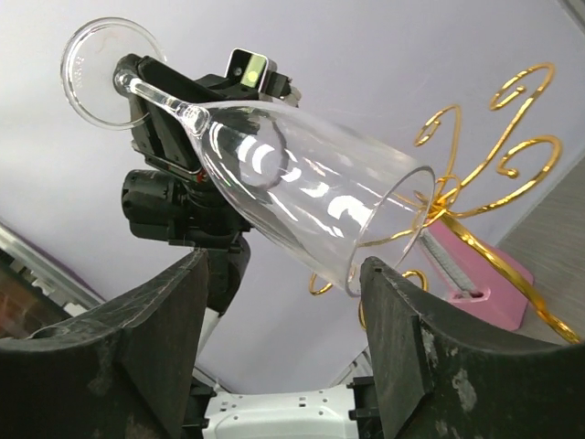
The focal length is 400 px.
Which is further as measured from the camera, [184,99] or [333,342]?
[333,342]

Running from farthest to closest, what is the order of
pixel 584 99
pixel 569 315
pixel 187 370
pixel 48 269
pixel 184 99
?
1. pixel 584 99
2. pixel 48 269
3. pixel 569 315
4. pixel 184 99
5. pixel 187 370

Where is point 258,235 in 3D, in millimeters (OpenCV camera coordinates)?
(-67, 31, 767)

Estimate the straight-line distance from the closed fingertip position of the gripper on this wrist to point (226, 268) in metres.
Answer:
0.26

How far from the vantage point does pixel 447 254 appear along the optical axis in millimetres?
576

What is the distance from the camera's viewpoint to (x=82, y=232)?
0.72 metres

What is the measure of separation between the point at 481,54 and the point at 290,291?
0.59 metres

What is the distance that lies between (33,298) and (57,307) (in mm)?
38

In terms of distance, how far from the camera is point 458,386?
0.07 metres

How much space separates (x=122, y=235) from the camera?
72.3 centimetres

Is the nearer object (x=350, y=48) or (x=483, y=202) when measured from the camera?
(x=350, y=48)

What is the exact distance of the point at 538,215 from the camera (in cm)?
70.3

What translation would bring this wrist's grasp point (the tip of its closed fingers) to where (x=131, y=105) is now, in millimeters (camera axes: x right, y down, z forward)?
(-105, -94, 116)

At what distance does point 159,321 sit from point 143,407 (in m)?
0.02

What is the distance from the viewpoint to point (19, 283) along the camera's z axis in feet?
1.95

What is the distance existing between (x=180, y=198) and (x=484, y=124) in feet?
2.12

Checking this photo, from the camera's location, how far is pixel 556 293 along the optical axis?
0.56 metres

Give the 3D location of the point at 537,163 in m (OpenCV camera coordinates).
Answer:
(0.502, -0.115, 0.806)

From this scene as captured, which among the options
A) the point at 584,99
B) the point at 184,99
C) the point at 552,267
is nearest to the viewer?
the point at 184,99

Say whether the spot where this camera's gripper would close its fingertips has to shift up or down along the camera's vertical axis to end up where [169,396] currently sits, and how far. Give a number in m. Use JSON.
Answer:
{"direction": "down", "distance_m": 0.030}

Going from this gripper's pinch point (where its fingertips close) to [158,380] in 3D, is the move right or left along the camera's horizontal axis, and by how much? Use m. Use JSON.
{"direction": "left", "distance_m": 0.029}

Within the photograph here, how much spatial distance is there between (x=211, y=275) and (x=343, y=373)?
54.7 cm

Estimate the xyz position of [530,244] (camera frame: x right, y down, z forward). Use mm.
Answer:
(404, 43, 669)

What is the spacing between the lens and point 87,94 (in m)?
0.25

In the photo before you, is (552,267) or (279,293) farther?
(279,293)

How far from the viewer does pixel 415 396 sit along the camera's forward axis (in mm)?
86

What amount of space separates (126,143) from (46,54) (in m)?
0.19
